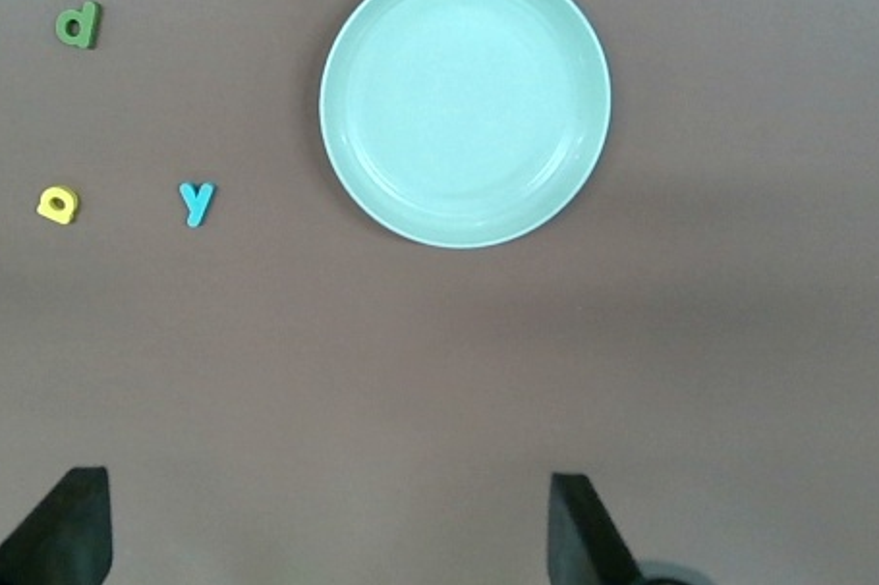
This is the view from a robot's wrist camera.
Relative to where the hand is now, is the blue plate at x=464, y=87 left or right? right
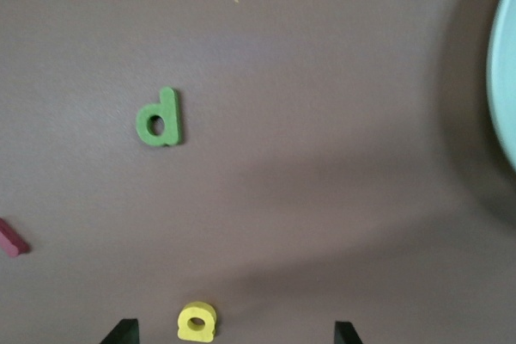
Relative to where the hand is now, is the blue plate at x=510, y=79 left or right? right
